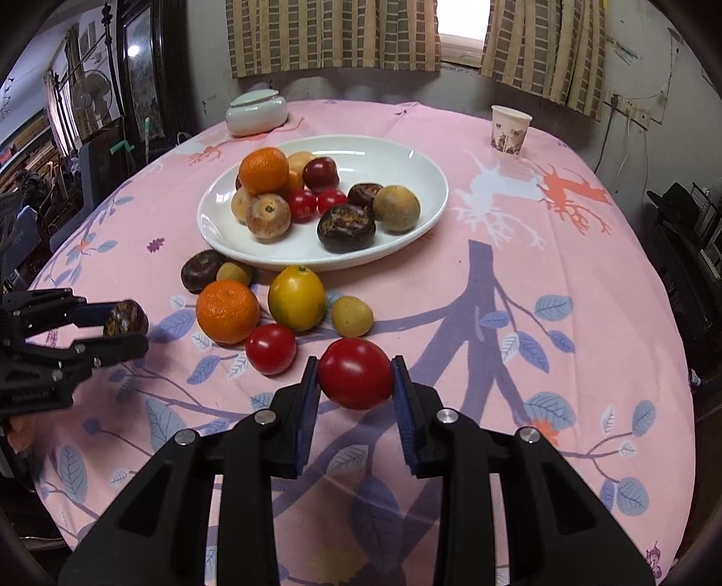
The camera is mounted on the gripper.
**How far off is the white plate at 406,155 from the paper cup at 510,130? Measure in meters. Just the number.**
0.216

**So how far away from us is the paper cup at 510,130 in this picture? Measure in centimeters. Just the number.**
34.2

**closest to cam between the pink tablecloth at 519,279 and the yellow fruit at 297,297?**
yellow fruit

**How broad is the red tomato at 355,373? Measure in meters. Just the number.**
0.031

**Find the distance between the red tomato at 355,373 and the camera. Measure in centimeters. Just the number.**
10.4

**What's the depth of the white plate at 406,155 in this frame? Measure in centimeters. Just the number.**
30.3

